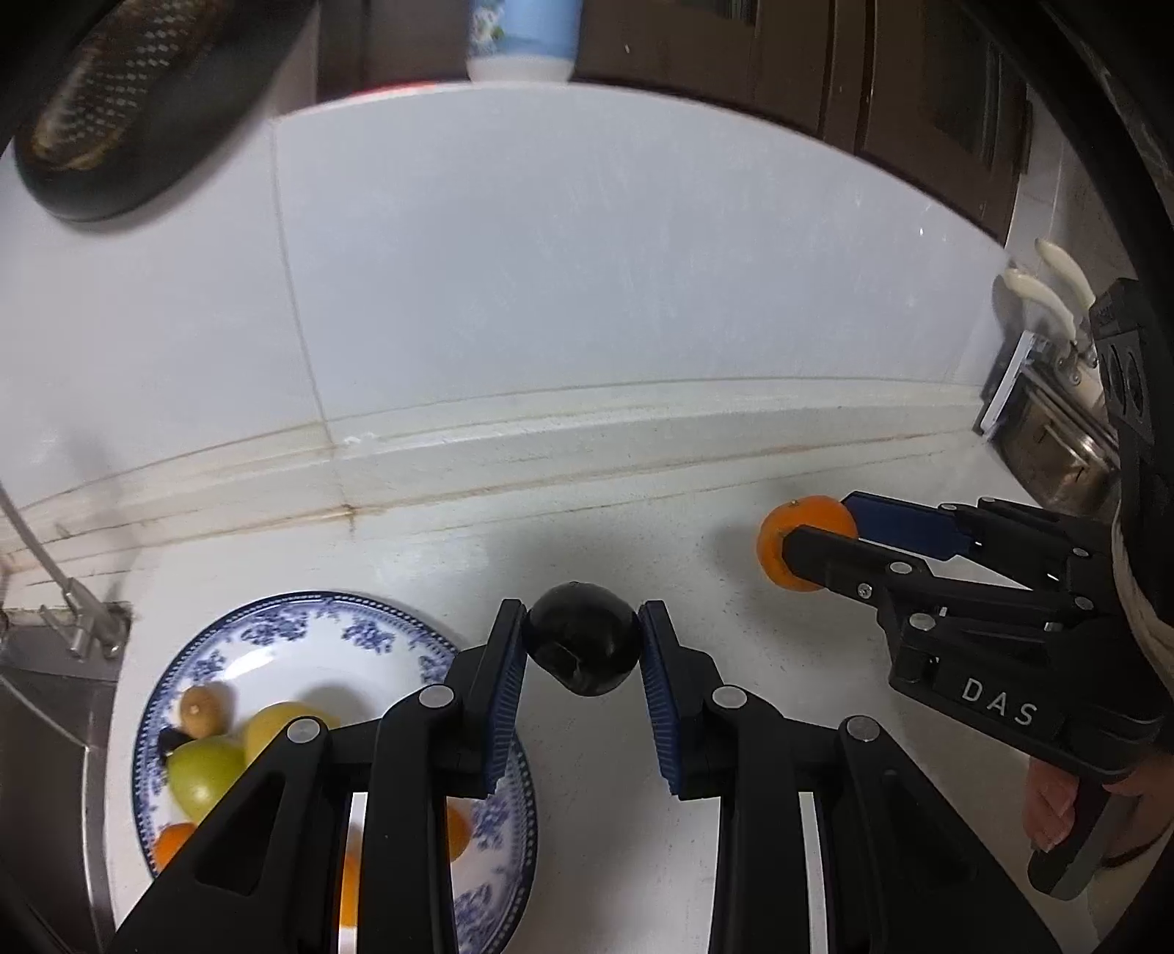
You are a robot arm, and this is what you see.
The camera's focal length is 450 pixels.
Which is further into the scene, the orange near (817, 511) or the blue-and-white plate? Format: JSON
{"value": "blue-and-white plate"}
To pick up the dark round fruit near (580, 630), how wide is it across (meters)? Format: JSON
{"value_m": 0.029}
What distance separates the dark round fruit near (580, 630) from the camera (meters)? Format: JSON
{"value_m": 0.105}
